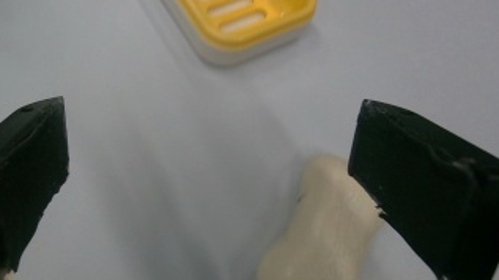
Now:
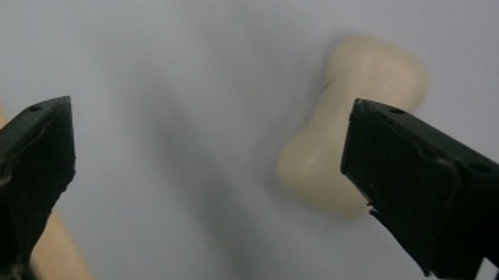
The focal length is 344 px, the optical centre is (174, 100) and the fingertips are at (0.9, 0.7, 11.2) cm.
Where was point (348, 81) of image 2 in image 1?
[321, 194]
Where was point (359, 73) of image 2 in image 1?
[330, 186]
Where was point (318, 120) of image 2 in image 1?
[295, 230]
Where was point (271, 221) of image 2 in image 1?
out of view
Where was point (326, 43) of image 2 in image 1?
[300, 160]
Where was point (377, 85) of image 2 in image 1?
[344, 201]
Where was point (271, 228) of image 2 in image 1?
out of view
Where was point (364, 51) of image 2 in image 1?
[333, 167]
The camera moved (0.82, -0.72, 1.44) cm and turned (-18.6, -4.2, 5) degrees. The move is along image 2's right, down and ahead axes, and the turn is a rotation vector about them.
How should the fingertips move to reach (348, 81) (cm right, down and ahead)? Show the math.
Same point in image 1: (321, 194)
Lens distortion: small, but there's too little parallax to triangulate reliably
Estimated depth ≈ 16.9 cm
Right of the camera = (x - centre x) · depth / focal length = (348 - 174) · 16.9 / 344 = 8.5 cm
Down from the camera = (y - centre y) · depth / focal length = (81 - 100) · 16.9 / 344 = -0.9 cm
Offset = (right, down, depth) - fingertips = (8.5, -0.9, 16.9) - (0.9, 0.7, 11.2) = (7.6, -1.6, 5.7) cm
Between the fingers? no
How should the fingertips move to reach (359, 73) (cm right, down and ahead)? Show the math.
Same point in image 1: (330, 186)
Lens distortion: small, but there's too little parallax to triangulate reliably
Estimated depth ≈ 16.7 cm
Right of the camera = (x - centre x) · depth / focal length = (359 - 174) · 16.7 / 344 = 9.0 cm
Down from the camera = (y - centre y) · depth / focal length = (73 - 100) · 16.7 / 344 = -1.3 cm
Offset = (right, down, depth) - fingertips = (9.0, -1.3, 16.7) - (0.9, 0.7, 11.2) = (8.1, -2.0, 5.5) cm
Between the fingers? no
